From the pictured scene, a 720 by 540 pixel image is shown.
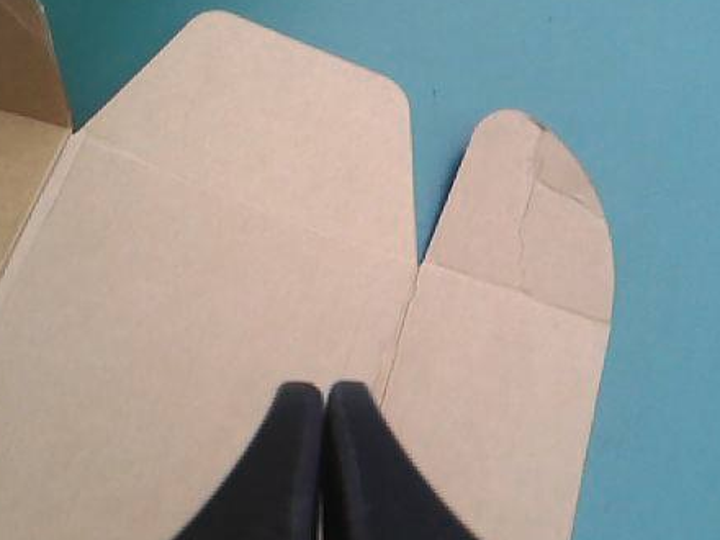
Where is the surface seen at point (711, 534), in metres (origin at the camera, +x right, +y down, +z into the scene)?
(0.161, 0.121, 0.393)

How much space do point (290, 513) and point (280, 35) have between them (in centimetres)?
38.1

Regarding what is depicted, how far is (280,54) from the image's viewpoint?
1.404 feet

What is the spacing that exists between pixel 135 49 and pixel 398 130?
145mm

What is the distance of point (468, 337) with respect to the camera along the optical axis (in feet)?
1.311

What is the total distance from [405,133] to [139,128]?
13.8 cm

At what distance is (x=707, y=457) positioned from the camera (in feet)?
1.323

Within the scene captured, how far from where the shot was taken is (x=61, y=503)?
0.346 m

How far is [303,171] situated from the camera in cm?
41.0

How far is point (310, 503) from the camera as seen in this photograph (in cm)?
8.8

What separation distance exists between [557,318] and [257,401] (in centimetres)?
15.4

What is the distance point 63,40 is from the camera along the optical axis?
0.409m

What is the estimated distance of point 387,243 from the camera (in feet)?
1.334

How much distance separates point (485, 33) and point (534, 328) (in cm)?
16.9

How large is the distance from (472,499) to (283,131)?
0.201 m

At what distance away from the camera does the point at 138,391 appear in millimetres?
365

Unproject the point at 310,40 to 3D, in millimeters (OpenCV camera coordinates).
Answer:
(-27, -125, 434)

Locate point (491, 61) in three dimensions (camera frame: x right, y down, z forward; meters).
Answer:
(0.073, -0.116, 0.449)
